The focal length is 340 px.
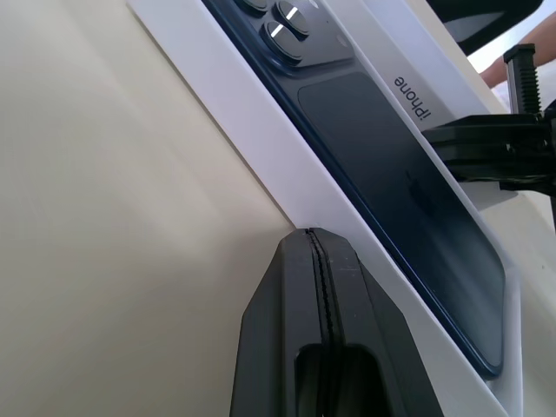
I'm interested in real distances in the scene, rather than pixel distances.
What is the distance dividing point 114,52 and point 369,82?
0.310ft

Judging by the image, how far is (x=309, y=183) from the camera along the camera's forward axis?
9.4 cm

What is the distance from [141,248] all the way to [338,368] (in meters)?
0.052

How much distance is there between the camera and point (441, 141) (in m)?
0.171

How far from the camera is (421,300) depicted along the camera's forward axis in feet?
0.295

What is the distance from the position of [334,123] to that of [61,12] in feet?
0.282

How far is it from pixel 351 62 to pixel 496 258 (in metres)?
0.104

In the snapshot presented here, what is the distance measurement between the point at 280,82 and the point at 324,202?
0.118ft

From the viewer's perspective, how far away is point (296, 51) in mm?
106

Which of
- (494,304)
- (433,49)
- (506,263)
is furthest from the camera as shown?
(433,49)

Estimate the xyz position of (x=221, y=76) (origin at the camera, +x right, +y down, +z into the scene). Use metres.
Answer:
(-0.017, -0.039, 0.098)

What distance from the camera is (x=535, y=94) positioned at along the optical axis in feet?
0.556

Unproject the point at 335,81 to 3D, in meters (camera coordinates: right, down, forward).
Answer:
(0.019, -0.045, 0.117)

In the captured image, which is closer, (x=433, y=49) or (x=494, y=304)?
(x=494, y=304)

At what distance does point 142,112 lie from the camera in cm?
9.6

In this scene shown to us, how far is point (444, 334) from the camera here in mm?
89

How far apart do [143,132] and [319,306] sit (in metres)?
0.067

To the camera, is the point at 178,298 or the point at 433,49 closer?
the point at 178,298

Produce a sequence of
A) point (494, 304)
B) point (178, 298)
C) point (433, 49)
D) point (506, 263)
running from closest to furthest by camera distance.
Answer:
point (178, 298) → point (494, 304) → point (506, 263) → point (433, 49)

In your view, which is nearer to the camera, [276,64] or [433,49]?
[276,64]

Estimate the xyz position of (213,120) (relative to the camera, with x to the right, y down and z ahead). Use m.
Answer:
(-0.021, -0.029, 0.110)

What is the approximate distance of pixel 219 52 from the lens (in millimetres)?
96

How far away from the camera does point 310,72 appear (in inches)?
4.26
